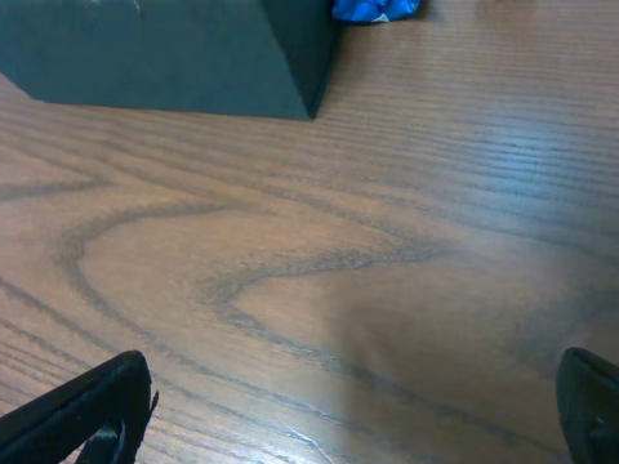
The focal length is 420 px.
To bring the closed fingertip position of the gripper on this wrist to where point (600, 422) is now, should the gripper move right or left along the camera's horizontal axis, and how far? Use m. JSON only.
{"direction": "right", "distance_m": 0.045}

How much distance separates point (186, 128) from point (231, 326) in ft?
0.415

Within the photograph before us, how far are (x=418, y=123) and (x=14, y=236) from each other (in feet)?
0.773

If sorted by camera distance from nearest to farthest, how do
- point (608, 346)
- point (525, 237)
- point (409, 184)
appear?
point (608, 346), point (525, 237), point (409, 184)

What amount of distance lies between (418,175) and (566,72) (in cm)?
9.6

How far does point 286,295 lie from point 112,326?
8.8 centimetres

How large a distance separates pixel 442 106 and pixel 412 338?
0.122 metres

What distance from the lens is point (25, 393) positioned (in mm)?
208

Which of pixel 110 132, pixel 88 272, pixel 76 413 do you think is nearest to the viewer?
pixel 76 413

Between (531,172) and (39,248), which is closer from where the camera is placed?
(531,172)

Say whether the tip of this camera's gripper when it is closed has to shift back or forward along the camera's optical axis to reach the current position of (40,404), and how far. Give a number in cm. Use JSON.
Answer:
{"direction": "back", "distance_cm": 2.0}

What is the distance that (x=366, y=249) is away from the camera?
192 millimetres

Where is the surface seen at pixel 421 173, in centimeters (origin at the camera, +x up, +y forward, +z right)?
(2.9, 20.1, 5.5)

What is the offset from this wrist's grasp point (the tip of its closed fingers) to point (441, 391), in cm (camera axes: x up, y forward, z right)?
(-2.8, 6.4, 4.3)

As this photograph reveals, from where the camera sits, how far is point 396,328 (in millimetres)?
173

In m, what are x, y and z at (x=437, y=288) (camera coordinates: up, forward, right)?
(-0.024, 0.176, 0.055)

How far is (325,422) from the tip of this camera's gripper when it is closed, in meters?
0.082

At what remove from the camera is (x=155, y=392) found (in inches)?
7.50

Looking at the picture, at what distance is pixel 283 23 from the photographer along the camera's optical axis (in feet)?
0.623

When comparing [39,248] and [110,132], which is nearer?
[39,248]

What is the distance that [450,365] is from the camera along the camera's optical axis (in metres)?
0.162

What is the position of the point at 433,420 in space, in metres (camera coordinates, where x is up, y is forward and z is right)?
(-0.072, 0.155, 0.047)

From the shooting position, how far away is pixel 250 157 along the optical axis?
23.3 cm

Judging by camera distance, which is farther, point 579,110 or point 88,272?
point 88,272

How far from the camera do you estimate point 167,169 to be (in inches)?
9.63

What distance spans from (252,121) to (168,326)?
119 millimetres

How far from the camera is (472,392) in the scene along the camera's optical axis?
6.12 inches
